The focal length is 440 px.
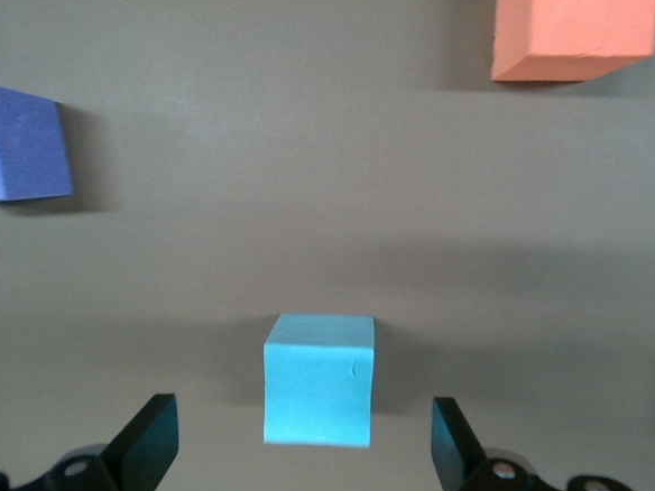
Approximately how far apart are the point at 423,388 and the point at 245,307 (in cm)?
13.6

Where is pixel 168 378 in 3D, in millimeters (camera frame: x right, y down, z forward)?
(-113, 95, 311)

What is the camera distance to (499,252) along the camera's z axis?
282 mm

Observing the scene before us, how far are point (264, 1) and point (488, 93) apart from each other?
150 millimetres

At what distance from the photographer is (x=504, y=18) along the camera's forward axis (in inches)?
9.61

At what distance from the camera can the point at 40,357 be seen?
0.315 metres

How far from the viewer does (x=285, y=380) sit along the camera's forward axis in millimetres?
240

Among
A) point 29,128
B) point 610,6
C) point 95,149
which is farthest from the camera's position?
point 95,149

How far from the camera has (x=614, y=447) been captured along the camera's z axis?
11.68 inches

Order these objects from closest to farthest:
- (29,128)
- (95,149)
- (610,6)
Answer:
(610,6)
(29,128)
(95,149)

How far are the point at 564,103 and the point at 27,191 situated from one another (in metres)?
0.327

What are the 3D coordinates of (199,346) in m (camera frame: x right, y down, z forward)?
(-0.090, 0.071, 0.306)

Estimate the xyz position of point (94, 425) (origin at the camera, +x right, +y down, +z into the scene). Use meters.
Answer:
(-0.172, 0.133, 0.321)

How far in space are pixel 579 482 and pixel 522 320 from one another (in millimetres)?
204

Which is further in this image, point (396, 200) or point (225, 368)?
point (225, 368)

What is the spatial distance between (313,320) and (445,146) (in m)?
0.141

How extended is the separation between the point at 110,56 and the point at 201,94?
0.063 m

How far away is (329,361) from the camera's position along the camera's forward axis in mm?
238

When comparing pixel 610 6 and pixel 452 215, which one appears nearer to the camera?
pixel 610 6

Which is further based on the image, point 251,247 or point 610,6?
point 251,247

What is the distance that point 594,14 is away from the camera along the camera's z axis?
203 millimetres

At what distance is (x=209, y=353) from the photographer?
0.306 meters

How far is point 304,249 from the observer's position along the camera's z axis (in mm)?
290
